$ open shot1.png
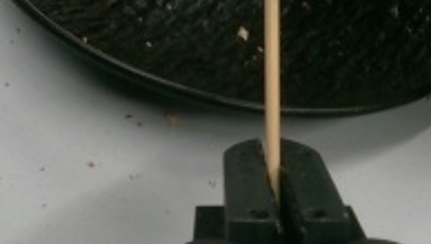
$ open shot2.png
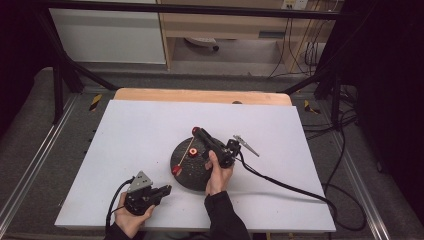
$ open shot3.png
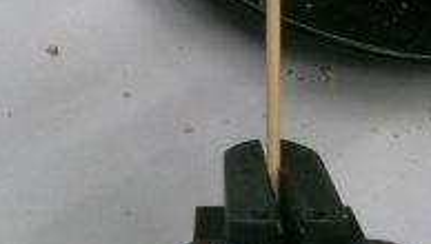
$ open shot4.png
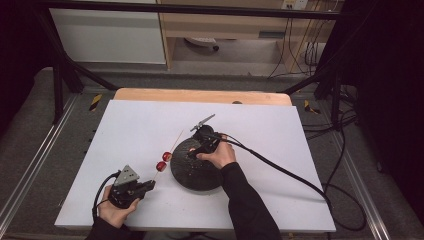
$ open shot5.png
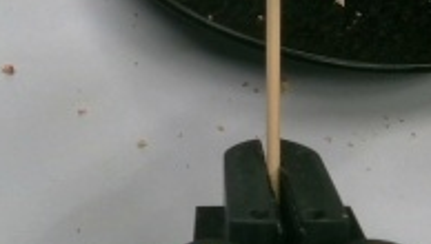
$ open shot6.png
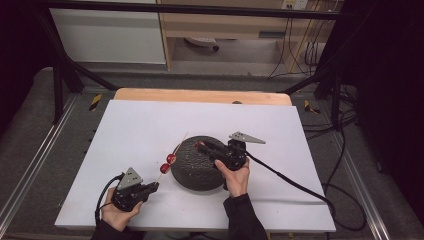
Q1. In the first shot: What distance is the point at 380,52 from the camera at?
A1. 18.3 cm.

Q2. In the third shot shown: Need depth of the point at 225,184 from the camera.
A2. 8.7 cm.

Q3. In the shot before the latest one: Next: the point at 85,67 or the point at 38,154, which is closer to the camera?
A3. The point at 38,154.

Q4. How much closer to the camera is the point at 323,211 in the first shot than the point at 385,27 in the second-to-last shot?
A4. 10.3 cm.

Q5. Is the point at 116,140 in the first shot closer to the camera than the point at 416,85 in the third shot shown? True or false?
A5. True.

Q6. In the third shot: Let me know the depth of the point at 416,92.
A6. 17.6 cm.

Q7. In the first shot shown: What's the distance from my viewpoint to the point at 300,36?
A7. 18.6 cm.

